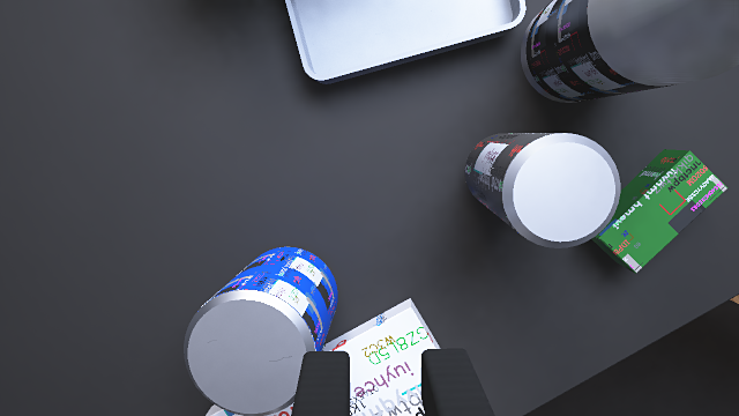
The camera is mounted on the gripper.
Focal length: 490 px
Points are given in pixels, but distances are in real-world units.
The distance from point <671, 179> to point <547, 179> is 14.9 cm.
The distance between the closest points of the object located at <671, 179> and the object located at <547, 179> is 4.6 cm.
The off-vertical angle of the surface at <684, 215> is 90°.
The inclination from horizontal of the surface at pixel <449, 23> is 0°.
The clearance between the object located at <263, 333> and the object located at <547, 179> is 11.8 cm.
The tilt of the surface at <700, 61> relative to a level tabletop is 62°.
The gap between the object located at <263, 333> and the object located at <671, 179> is 18.3 cm.
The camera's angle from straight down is 9°.
